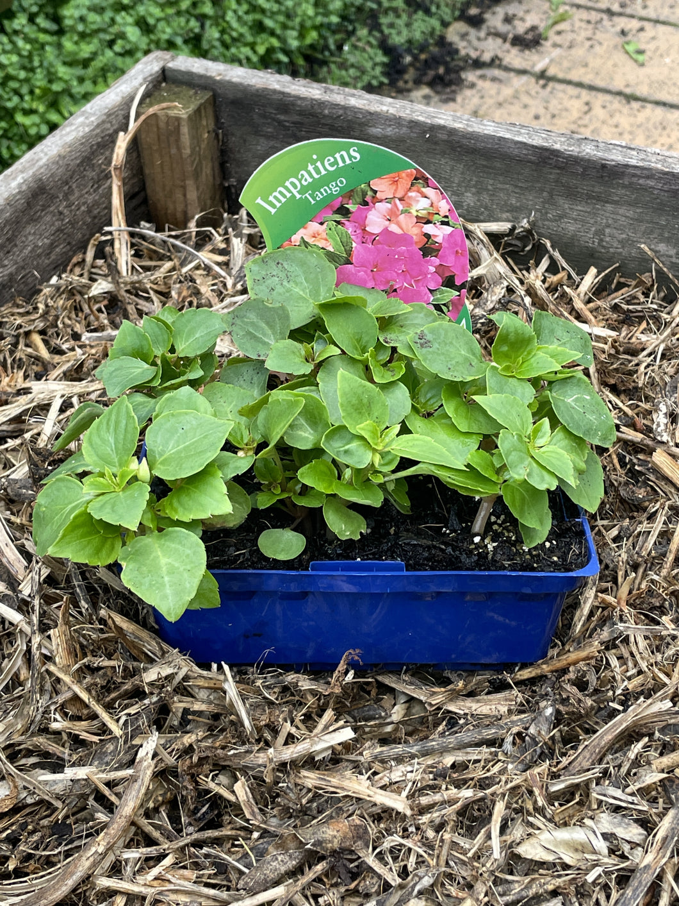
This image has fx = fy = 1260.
What is the depth value of the blue plastic seedling punnet seen at (x=380, y=616) in inches? Number only. Answer: 14.2
So how far away from us is the surface at (x=524, y=735) in this picture in inches? Number only. Answer: 14.3
When you look at this picture and think about how far things are from the camera, which would you say is nearer, the surface at (x=38, y=617) or the surface at (x=187, y=284)? Answer: surface at (x=38, y=617)
Next, the distance between the blue plastic seedling punnet seen at (x=380, y=616) and the plant label tag seen at (x=365, y=218). Use inches. Number only. Answer: 5.3
